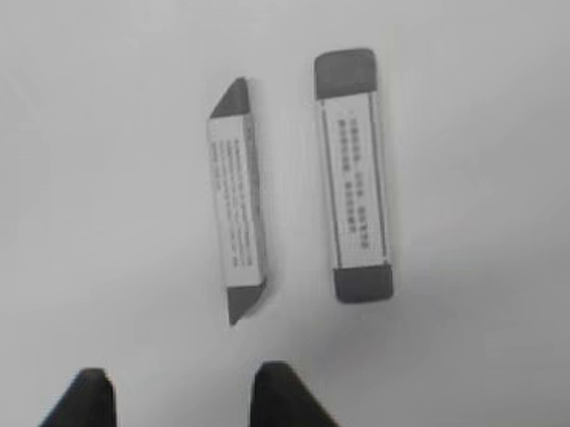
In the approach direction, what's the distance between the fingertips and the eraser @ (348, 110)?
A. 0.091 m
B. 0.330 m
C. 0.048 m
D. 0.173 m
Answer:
A
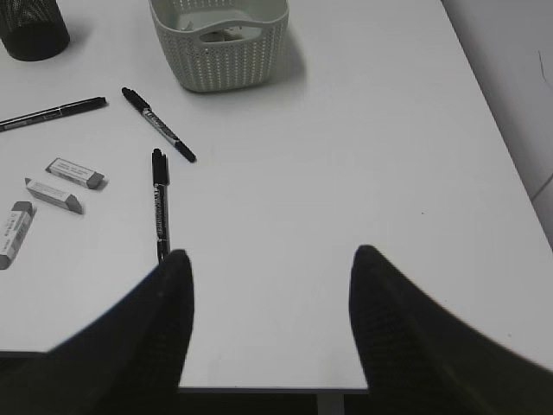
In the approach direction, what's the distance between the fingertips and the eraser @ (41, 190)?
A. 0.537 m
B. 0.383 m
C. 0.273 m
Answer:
C
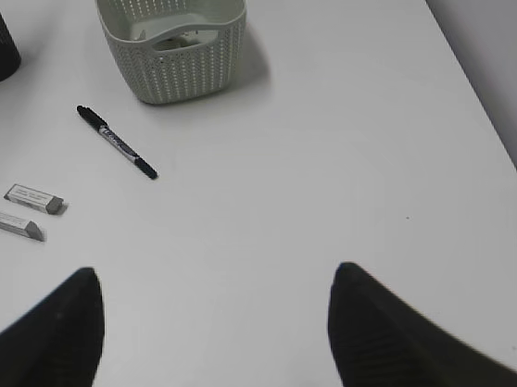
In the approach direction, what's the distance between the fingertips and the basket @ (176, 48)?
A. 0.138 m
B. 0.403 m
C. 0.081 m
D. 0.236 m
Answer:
B
